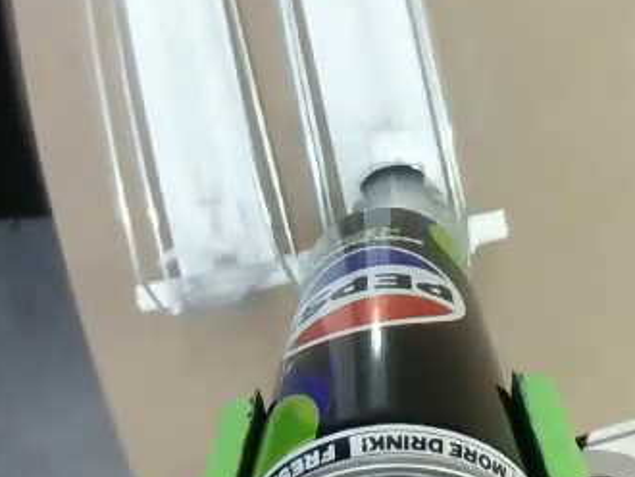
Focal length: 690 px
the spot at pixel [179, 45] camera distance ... 17 inches
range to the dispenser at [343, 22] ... 17 inches
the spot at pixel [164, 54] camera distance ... 17 inches
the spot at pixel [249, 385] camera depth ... 19 inches
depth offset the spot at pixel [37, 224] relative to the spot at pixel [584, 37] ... 40 inches
